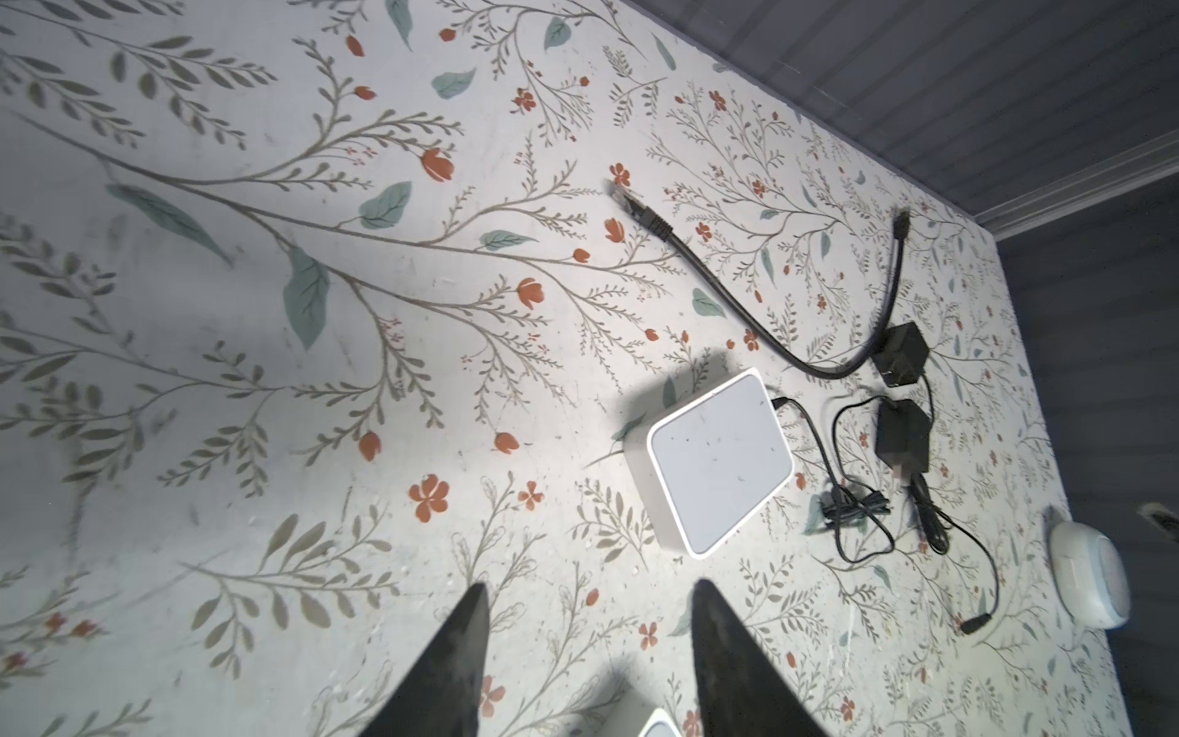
Determine whether the white square plastic switch box located at (710, 462) is narrower than 100 mm. yep
